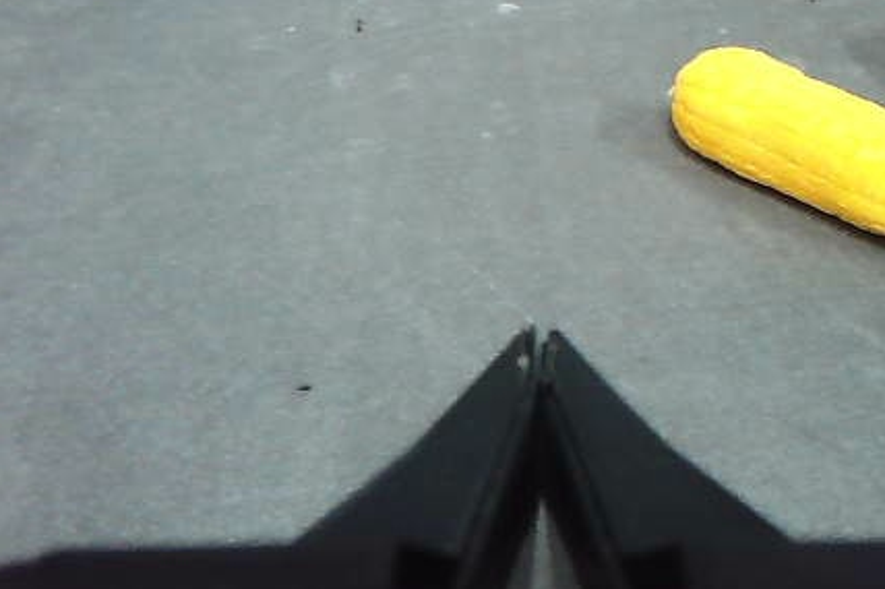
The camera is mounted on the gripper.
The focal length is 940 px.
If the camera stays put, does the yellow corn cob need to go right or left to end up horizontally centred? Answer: Left.
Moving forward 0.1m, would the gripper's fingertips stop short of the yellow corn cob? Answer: Yes.
